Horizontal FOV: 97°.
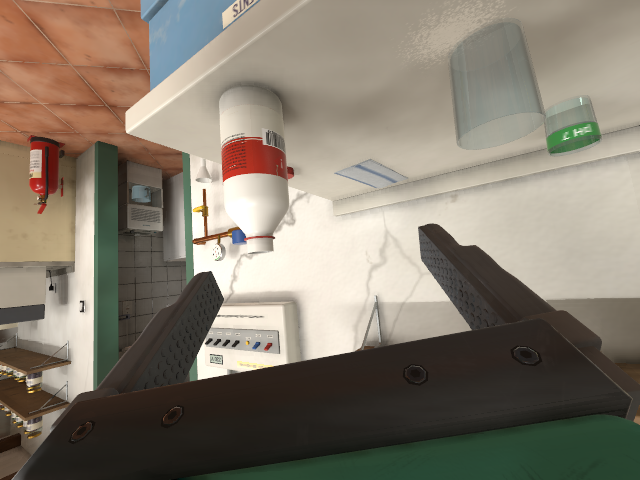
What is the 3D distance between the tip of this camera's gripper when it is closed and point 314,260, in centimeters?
81.8

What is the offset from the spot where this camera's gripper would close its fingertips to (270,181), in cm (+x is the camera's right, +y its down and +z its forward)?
(-5.5, -8.1, 17.3)

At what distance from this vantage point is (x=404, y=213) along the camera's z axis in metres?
0.81

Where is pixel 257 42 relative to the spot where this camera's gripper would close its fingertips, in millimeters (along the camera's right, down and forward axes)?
(-59, -208, 125)

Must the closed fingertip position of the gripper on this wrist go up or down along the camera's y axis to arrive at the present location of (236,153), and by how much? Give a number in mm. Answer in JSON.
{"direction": "up", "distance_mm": 113}

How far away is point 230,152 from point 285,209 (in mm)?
91

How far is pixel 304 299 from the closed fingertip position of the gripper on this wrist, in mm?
854

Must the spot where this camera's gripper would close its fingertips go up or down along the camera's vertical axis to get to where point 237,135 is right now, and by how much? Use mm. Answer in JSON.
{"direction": "up", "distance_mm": 134}

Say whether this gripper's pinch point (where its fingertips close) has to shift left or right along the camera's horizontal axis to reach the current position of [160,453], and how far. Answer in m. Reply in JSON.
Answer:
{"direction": "left", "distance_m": 0.027}

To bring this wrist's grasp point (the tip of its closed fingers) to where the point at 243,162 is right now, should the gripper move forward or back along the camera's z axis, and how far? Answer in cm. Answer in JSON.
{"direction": "forward", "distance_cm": 16.8}

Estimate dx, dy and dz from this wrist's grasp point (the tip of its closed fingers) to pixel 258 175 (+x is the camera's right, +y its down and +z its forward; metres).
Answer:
(-0.068, -0.087, 0.168)

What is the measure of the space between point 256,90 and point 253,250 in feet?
0.62

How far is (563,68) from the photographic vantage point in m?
0.36

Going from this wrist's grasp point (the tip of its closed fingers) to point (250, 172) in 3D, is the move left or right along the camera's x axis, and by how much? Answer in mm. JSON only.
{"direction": "left", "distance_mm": 76}

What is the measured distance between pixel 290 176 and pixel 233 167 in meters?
0.30

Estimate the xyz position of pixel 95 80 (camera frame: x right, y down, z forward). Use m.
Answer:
(-1.181, -0.839, 1.481)

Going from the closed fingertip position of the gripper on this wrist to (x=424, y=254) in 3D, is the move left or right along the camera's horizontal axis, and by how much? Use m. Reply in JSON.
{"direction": "right", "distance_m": 0.054}

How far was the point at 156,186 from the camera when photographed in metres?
2.58

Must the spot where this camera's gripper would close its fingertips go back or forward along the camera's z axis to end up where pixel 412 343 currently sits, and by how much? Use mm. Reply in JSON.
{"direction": "back", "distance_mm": 91}

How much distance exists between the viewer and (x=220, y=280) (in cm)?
123.3
